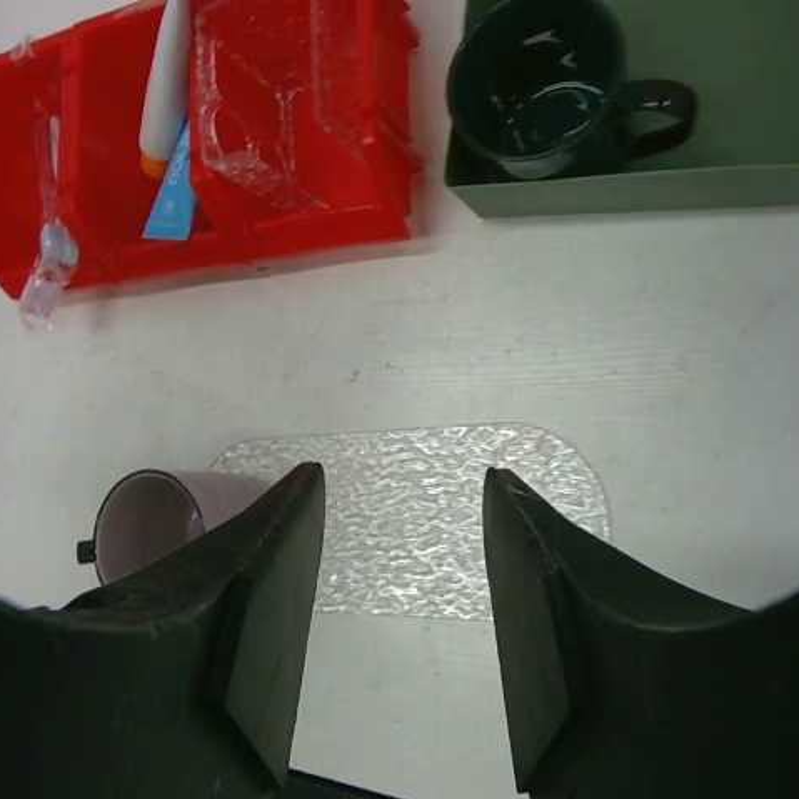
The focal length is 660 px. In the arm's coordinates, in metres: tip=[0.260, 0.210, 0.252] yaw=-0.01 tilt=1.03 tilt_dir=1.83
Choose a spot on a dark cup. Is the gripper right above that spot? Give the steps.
Dark cup: at (539, 84)
Where the gripper would land: (586, 474)
Gap right in the picture ≈ -0.016 m
Gap up in the picture ≈ 0.227 m
Picture right, in the arm's axes = (cos(yaw), sin(yaw)) = (cos(-0.01), sin(-0.01)) = (1.000, -0.010)
Picture up, in the arm's axes = (-sin(yaw), cos(yaw)) = (0.010, 1.000)
Move = gap right × picture right + gap up × picture up = -0.016 × (1.000, -0.010) + 0.227 × (0.010, 1.000) = (-0.014, 0.227) m
Target = tip + move = (0.260, 0.210) + (-0.014, 0.227) = (0.246, 0.437) m
Distance to move = √((-0.014)² + 0.227²) = 0.227 m
Lined up (within 0.02 m)? 0.227 ≥ 0.02, so no
